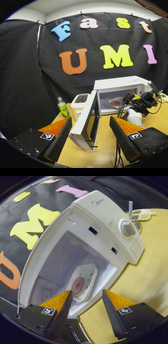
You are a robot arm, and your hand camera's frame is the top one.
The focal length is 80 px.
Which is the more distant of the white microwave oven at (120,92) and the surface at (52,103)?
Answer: the surface at (52,103)
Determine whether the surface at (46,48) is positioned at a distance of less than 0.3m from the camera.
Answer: no
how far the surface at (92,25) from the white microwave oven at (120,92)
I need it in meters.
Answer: 0.888m
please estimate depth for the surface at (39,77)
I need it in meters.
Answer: 0.734m
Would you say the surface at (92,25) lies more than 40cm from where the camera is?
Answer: yes
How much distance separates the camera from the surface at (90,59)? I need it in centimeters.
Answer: 74.8cm
